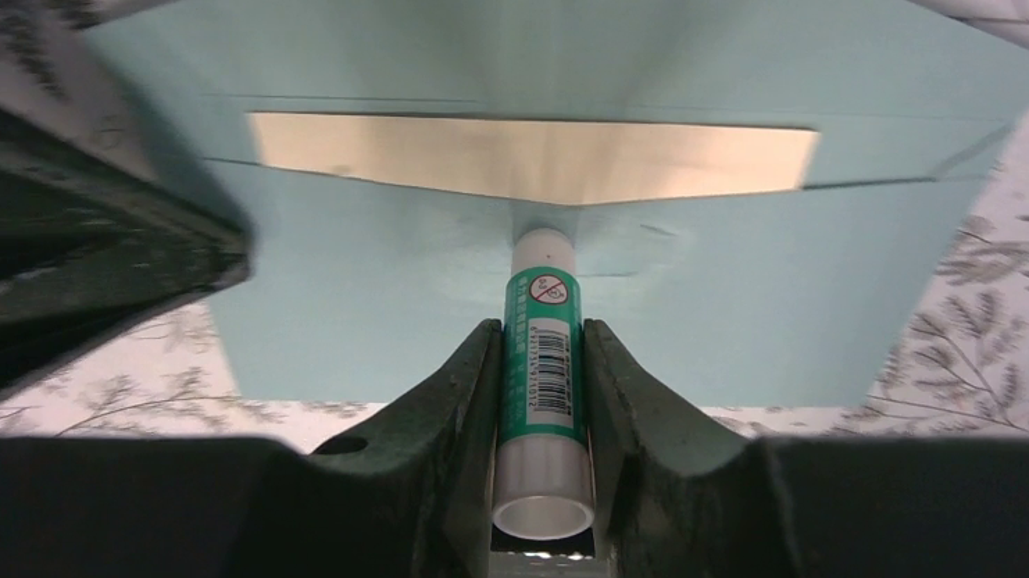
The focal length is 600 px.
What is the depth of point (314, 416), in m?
0.216
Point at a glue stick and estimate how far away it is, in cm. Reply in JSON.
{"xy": [542, 510], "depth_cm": 11.2}
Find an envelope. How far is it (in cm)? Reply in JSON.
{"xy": [558, 50], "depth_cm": 13.7}
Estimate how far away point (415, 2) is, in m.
0.130
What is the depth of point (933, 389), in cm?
21.2
